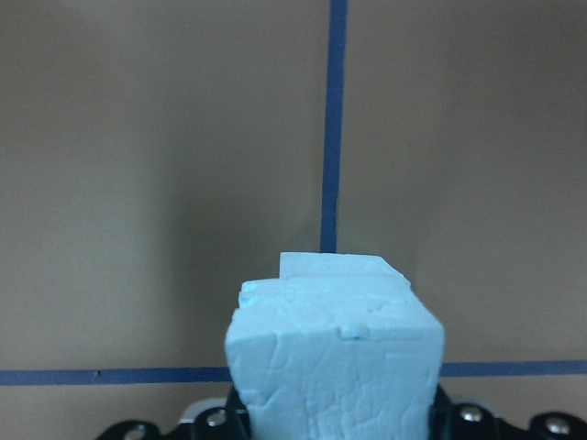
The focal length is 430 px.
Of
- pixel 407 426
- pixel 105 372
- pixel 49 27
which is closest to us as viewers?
pixel 407 426

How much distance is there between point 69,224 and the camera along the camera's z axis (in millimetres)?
246

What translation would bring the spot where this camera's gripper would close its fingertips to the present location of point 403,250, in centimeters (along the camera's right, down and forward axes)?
(5.3, -4.0, 9.8)

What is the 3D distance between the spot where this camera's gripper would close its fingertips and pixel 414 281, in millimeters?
119

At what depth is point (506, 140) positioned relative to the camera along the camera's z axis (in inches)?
9.91

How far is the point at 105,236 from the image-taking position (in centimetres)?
24.8

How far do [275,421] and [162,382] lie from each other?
167 millimetres

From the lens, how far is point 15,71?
0.233m

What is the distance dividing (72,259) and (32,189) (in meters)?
0.046

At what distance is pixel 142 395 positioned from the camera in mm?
263

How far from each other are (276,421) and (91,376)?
0.187m

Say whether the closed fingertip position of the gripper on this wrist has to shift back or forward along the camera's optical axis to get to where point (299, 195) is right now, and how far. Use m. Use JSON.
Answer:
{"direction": "forward", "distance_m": 0.090}

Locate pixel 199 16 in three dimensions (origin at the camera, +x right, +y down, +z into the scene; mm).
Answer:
(-53, -113, 233)

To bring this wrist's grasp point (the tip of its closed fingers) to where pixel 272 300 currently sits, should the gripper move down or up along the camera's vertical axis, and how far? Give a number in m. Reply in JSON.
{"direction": "up", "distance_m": 0.032}

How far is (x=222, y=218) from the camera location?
0.250 m

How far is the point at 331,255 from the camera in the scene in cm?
25.0

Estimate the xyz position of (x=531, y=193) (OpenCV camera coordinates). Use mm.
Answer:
(142, -17, 257)

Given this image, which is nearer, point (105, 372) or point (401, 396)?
point (401, 396)

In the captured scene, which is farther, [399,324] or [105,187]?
[105,187]

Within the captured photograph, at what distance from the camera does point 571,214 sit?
26.0 cm

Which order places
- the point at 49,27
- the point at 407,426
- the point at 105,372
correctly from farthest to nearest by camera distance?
1. the point at 105,372
2. the point at 49,27
3. the point at 407,426

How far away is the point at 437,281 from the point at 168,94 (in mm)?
193

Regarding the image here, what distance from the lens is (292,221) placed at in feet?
0.827

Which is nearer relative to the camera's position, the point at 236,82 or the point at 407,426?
the point at 407,426

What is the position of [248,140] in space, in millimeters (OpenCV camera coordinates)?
(-27, -47, 244)

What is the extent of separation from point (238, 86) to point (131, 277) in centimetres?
12.8
